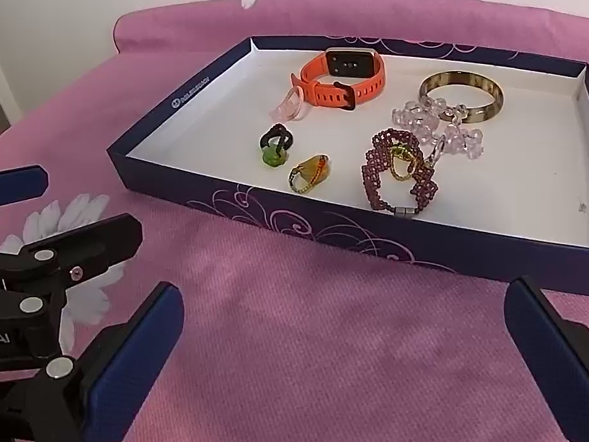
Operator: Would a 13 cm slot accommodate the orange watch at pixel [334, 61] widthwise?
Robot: yep
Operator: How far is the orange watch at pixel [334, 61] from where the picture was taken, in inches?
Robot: 12.4 in
